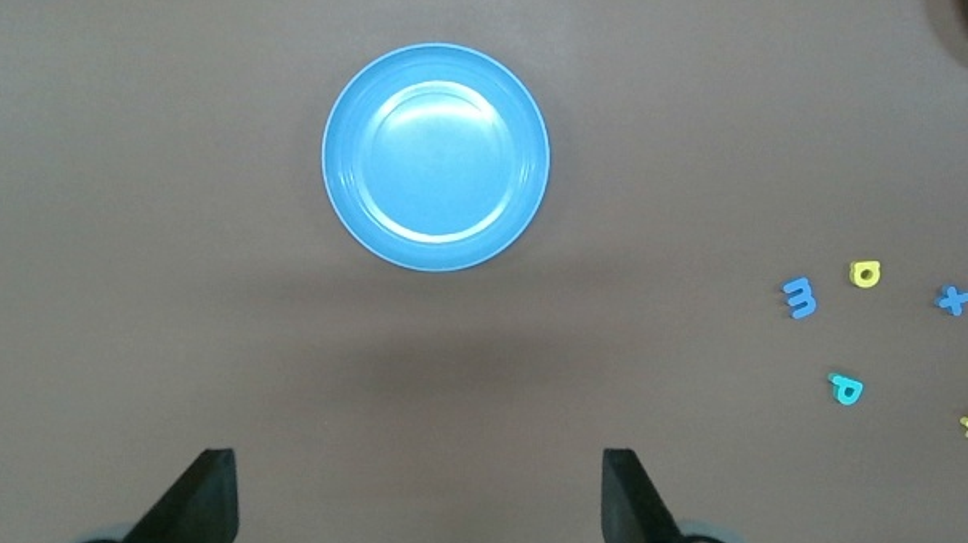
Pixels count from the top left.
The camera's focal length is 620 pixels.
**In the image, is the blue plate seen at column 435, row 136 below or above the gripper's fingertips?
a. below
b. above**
b

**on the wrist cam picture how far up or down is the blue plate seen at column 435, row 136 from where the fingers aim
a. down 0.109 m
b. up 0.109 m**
b

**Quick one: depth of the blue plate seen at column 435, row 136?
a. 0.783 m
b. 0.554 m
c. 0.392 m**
b

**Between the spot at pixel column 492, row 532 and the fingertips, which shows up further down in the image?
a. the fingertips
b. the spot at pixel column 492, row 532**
b

